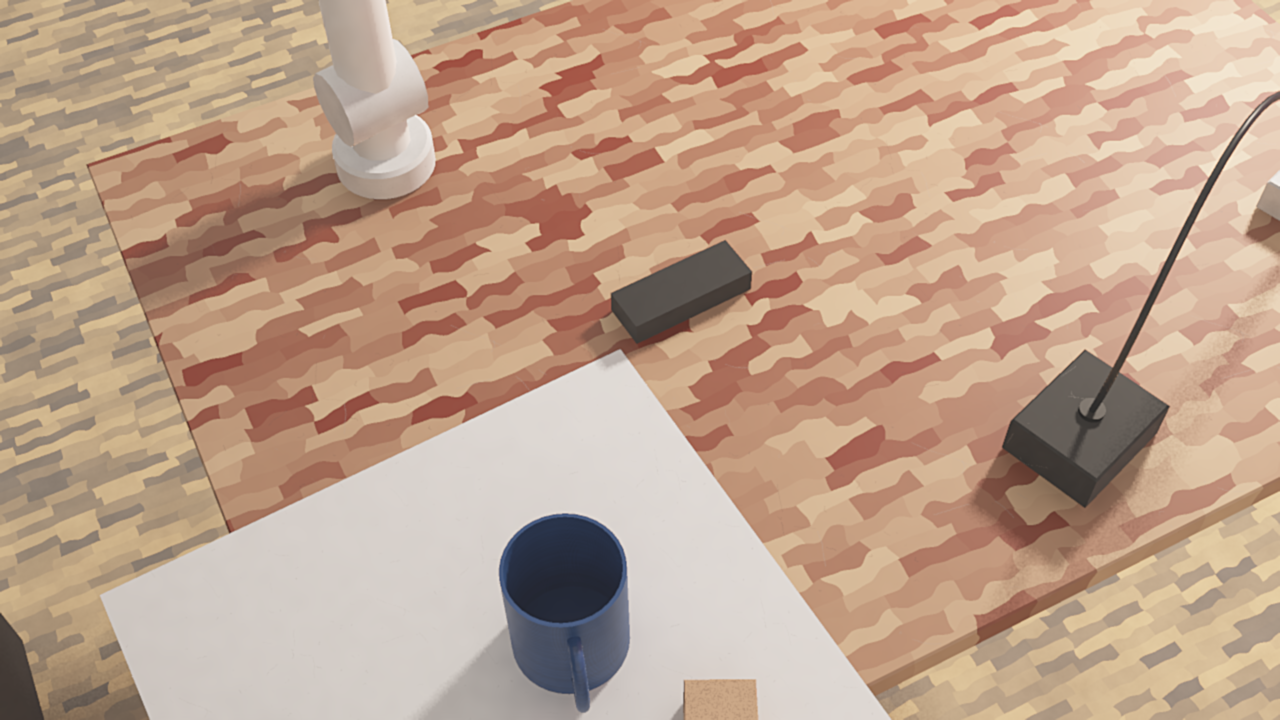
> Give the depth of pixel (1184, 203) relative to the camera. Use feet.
4.5 feet
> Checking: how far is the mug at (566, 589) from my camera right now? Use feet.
3.7 feet
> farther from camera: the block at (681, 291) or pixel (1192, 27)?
Pixel (1192, 27)
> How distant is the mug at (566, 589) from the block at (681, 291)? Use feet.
1.0 feet
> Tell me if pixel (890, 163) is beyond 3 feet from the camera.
Yes
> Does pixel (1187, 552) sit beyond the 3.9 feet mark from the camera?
Yes
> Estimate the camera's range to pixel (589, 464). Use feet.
3.9 feet
